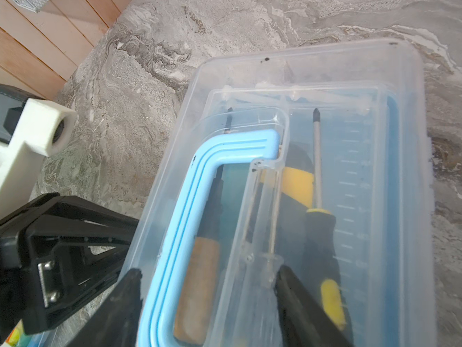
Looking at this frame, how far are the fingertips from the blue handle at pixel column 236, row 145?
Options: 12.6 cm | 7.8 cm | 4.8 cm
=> 7.8 cm
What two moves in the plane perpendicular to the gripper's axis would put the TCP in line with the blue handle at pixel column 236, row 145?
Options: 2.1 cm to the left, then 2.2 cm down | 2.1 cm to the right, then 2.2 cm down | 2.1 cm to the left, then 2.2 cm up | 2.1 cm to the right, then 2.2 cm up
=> 2.1 cm to the right, then 2.2 cm up
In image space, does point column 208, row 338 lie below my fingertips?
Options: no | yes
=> yes
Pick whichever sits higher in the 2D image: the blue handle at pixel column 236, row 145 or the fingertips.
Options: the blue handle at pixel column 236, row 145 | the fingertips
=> the blue handle at pixel column 236, row 145
